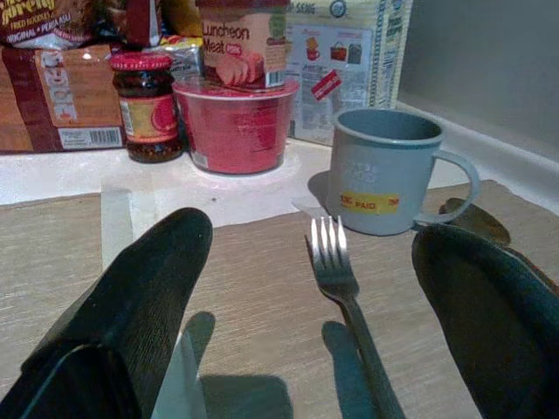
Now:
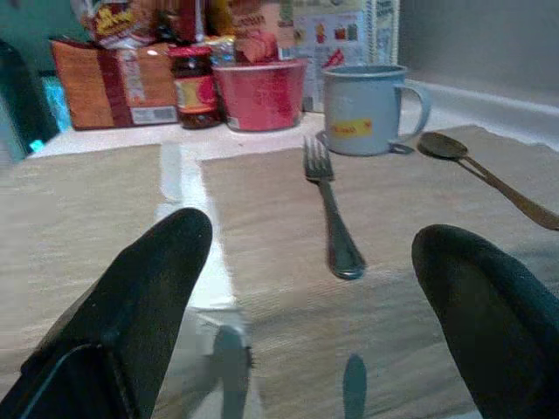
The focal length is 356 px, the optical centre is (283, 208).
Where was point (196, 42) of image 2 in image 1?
[149, 46]
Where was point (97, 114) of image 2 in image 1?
[7, 134]
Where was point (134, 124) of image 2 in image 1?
[63, 149]
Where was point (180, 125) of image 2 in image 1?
[127, 153]
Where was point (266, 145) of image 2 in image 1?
[249, 203]
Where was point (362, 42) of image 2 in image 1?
[366, 67]
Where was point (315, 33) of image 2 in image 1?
[306, 47]
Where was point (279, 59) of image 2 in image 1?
[266, 86]
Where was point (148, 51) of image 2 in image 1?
[80, 55]
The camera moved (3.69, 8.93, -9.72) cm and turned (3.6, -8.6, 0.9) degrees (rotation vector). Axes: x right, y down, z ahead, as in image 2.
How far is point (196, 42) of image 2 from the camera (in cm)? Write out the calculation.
In image 1: (149, 46)
Lens distortion: small
Without the rotation = (149, 46) rotated by (-3.6, 8.6, -0.9) degrees = (208, 80)
Shift in y = 80 − 42 = 38 px
Pixels from centre = 80 − 208 = -128 px
Depth = (focal length × move down − pixels from centre × move ahead) ÷ shift = (356 × 8.93 − (-128) × (-9.72)) ÷ 38 = (3179.08 − 1244.16) ÷ 38 = 1934.92 ÷ 38 = 50.9 cm
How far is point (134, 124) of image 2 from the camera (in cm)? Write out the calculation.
In image 1: (63, 149)
Lens distortion: small
Without the rotation = (63, 149) rotated by (-3.6, 8.6, -0.9) degrees = (132, 178)
Shift in y = 178 − 124 = 54 px
Pixels from centre = 178 − 208 = -30 px
Depth = (focal length × move down − pixels from centre × move ahead) ÷ shift = (356 × 8.93 − (-30) × (-9.72)) ÷ 54 = (3179.08 − 291.6) ÷ 54 = 2887.48 ÷ 54 = 53.5 cm
